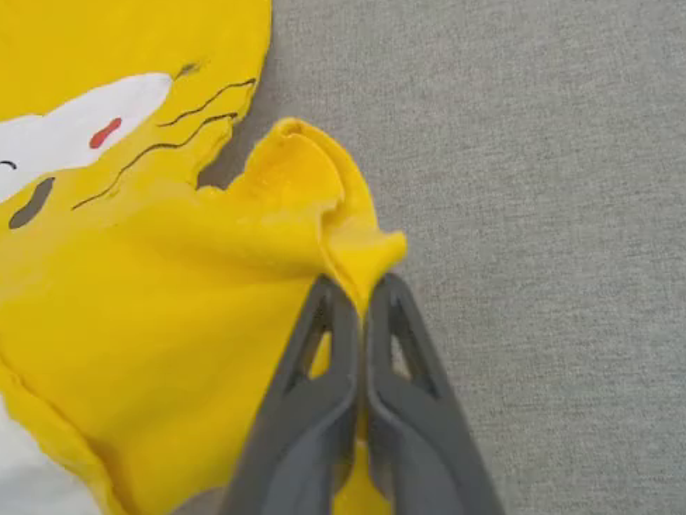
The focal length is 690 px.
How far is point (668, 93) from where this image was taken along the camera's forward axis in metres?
0.264

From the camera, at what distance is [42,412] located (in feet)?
0.493

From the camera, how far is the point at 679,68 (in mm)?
266

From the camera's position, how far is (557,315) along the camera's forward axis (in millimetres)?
245

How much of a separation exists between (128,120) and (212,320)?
8.99 inches

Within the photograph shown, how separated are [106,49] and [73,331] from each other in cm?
29.0

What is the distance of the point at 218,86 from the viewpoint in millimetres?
318

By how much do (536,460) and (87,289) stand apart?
0.159m

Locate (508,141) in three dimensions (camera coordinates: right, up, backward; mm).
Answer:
(66, 46, -277)

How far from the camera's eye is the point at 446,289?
262mm

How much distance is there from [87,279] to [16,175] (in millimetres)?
234

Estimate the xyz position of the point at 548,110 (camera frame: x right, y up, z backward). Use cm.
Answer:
(8.3, 5.9, -27.6)

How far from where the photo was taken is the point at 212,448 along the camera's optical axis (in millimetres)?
145

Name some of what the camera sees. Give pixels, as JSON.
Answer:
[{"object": "garment", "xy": [27, 256]}]

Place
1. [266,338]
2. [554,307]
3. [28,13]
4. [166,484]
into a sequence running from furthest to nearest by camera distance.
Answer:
[28,13] > [554,307] > [166,484] > [266,338]

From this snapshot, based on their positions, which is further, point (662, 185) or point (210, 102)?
point (210, 102)

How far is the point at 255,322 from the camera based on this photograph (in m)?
0.130

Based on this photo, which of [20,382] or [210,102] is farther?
[210,102]
